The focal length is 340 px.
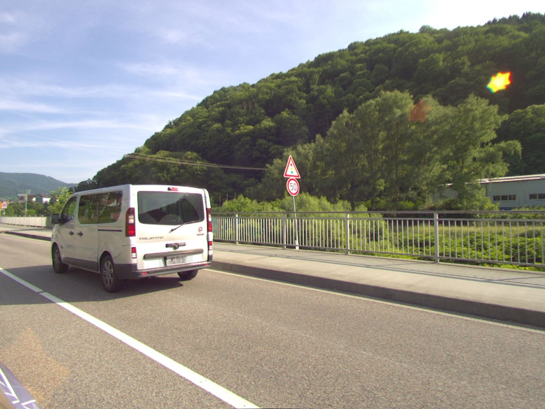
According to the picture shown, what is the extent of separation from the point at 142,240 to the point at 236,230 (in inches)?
62.4

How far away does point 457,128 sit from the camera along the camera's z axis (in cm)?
5886

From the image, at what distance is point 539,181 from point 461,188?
1821cm

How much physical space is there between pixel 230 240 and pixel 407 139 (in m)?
69.4

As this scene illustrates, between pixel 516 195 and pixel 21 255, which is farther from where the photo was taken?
pixel 516 195

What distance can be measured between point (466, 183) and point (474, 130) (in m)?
8.95

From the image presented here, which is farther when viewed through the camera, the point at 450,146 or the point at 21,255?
the point at 450,146

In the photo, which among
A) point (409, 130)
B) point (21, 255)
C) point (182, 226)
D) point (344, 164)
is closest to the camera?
point (182, 226)

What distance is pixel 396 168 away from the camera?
72248 millimetres

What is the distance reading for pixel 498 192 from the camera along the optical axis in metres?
69.6

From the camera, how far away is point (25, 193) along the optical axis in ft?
118

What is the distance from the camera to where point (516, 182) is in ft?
221

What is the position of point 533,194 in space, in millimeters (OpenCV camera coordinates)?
(50022, -1933, 65579)

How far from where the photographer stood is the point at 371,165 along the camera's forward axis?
250ft

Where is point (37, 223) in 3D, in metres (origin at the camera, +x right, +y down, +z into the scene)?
(-21.95, 1.69, 31.64)

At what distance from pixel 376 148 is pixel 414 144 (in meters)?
16.5

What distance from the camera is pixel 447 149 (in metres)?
71.3

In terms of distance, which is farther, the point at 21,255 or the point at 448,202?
the point at 448,202

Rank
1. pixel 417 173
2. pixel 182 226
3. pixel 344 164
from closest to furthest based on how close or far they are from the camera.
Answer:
pixel 182 226 → pixel 417 173 → pixel 344 164

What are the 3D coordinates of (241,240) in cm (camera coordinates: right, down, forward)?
(-56, 63, 607)

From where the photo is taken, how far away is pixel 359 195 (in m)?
72.0

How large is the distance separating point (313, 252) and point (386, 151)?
6370 centimetres

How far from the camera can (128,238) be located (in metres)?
5.54
